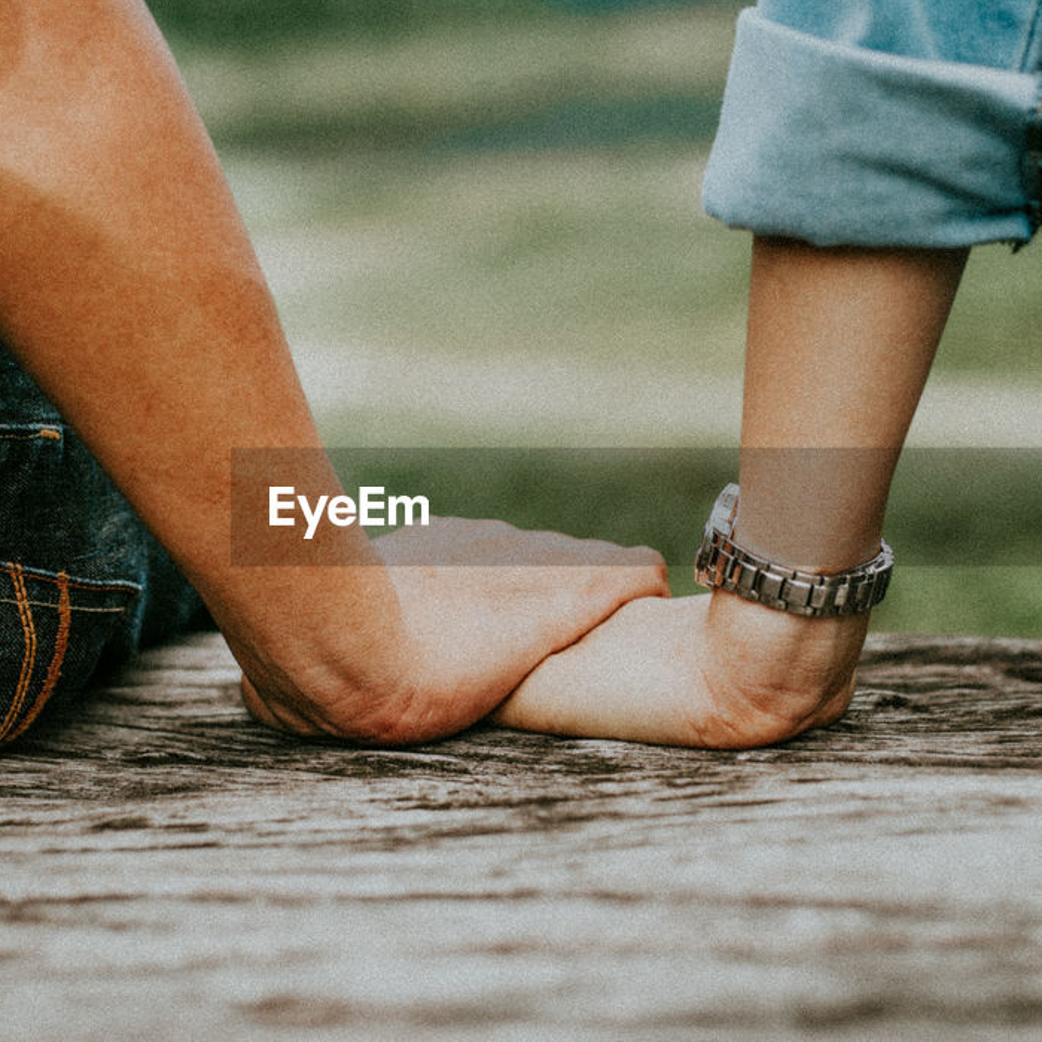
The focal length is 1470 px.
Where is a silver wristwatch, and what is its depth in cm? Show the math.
Pixel: (783, 578)
Opposite edges: (701, 547), (883, 599)
Apparent size = sqrt((883 - 701)^2 + (599 - 547)^2) = 189 px
Physical size ≈ 6.8 cm
Distance = focal length * physical size / apparent size = 1470 * 6.8 / 189 = 52.9 cm
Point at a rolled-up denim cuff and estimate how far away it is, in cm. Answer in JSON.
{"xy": [892, 145], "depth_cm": 44.8}
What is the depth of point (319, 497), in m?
0.494
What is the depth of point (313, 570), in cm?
50.5
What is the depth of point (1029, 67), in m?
0.450
